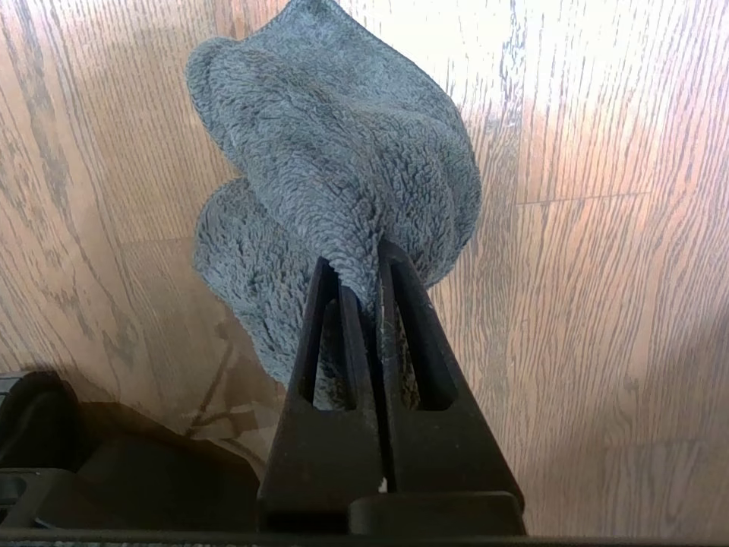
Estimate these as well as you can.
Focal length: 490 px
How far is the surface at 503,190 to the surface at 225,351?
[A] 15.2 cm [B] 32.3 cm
B
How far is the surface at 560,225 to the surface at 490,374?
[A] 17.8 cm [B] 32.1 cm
A
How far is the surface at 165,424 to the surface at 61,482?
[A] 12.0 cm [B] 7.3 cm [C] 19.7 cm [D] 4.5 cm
C
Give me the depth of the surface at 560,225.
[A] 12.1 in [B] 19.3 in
B
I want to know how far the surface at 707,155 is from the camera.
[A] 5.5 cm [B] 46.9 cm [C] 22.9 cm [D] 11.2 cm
B
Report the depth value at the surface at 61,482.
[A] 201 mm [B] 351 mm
B
